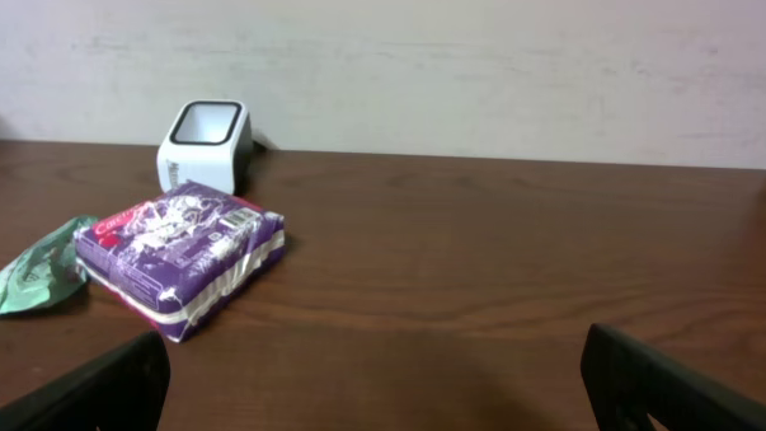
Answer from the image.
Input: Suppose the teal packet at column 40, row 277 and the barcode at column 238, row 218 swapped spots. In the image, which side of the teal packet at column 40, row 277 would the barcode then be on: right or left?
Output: left
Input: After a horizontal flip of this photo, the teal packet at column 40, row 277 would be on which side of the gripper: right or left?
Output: right
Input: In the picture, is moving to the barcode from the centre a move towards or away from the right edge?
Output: away from
